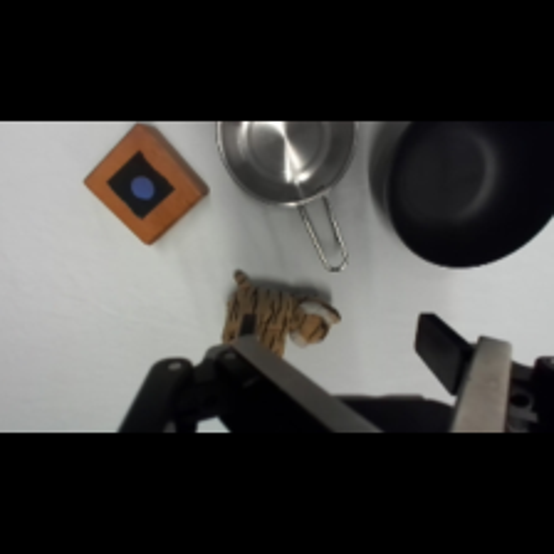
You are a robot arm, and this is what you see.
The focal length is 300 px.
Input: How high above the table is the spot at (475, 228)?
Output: Approximately 0.6 inches.
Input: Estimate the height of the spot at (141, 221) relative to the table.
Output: Approximately 1.4 inches.
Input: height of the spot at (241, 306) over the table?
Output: Approximately 1.8 inches.
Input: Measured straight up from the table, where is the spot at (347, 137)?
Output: Approximately 1.1 inches.
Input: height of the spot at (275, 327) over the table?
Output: Approximately 2.2 inches.
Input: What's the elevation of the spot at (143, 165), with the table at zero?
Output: Approximately 1.4 inches.
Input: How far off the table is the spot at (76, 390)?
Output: Approximately 0.0 inches.
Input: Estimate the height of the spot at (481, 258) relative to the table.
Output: Approximately 2.2 inches.
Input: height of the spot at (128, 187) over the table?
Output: Approximately 1.4 inches.
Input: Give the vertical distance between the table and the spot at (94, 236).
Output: Approximately 0.0 inches.
